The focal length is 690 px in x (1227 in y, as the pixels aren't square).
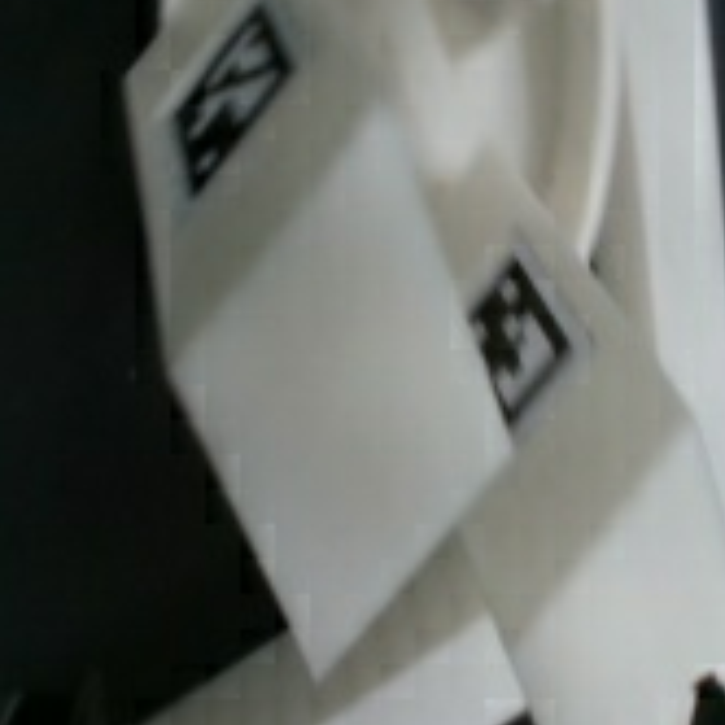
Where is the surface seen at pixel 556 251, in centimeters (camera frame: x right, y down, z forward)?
(3.7, -1.2, 13.2)

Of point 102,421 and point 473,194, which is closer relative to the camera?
point 473,194

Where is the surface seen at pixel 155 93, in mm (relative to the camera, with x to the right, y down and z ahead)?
(-37, -27, 122)

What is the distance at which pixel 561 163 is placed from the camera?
17.2 cm

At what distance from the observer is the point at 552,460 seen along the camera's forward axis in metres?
0.115

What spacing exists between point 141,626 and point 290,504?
11.8 cm

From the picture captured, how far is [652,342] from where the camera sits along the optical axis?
0.172 m

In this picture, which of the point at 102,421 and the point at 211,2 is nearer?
the point at 211,2

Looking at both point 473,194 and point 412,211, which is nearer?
point 412,211

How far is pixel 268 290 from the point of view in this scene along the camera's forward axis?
0.278 feet

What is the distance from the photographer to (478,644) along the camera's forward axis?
17.8cm

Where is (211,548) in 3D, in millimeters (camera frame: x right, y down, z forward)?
(-42, 29, 191)

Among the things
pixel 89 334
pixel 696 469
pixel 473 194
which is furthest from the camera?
pixel 89 334

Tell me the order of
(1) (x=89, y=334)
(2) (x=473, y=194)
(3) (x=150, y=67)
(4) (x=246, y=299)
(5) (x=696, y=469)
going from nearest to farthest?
(4) (x=246, y=299), (5) (x=696, y=469), (3) (x=150, y=67), (2) (x=473, y=194), (1) (x=89, y=334)

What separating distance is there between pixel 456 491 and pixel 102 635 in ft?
0.431

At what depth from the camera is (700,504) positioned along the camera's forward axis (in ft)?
0.352

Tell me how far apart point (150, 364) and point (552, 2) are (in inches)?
4.43

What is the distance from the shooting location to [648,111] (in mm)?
158

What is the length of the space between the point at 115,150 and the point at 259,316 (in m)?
0.097

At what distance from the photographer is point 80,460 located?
179mm

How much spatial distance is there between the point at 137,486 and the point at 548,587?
118mm

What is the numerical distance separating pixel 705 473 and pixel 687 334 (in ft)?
0.233

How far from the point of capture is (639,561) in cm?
10.7
